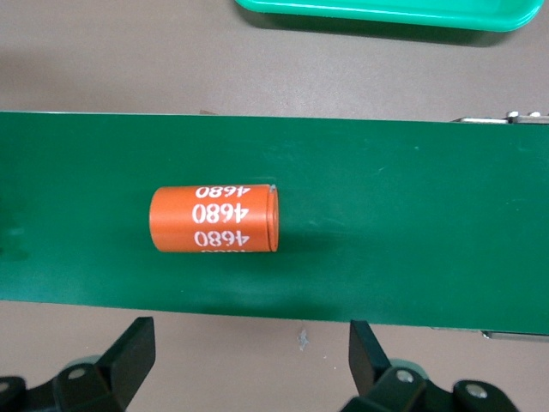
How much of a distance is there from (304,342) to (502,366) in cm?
18.9

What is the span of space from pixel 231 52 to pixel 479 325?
30.2 cm

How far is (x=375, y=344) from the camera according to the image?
12.5 cm

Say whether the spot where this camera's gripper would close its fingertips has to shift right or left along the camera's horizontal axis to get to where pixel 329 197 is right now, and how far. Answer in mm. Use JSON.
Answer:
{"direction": "right", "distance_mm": 49}

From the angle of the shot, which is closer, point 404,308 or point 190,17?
point 404,308

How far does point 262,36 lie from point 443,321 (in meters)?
0.279

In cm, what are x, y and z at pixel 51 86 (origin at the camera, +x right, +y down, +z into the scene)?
(-21.6, -11.6, 31.6)

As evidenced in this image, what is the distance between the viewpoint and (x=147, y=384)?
0.342 m

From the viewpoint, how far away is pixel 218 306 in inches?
9.87

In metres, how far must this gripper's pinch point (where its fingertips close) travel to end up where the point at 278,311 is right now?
0.087

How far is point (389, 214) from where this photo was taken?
0.237m

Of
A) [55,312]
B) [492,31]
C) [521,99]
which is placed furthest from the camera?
[55,312]

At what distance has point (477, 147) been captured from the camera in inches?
9.01

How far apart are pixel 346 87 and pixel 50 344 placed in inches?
15.52

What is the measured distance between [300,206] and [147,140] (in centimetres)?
12.2

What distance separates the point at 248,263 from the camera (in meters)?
0.247

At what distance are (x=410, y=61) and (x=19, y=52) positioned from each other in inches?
14.38

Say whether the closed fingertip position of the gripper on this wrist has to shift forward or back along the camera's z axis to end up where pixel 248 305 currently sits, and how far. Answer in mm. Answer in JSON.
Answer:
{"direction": "forward", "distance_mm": 85}

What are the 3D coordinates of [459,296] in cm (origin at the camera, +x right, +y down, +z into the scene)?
(13.3, 6.5, 23.9)

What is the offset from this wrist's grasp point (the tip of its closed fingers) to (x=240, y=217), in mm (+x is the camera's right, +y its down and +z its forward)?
(-10, -54, 31)

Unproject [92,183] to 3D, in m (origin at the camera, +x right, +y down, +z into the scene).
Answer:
(-0.139, -0.018, 0.249)

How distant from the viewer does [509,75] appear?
28.7 centimetres

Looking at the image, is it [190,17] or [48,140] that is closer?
[48,140]

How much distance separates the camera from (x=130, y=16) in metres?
0.304

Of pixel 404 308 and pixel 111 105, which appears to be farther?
pixel 111 105

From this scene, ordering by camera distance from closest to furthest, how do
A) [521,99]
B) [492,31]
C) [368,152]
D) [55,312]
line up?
[368,152] < [492,31] < [521,99] < [55,312]

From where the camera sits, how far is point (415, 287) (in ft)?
0.788
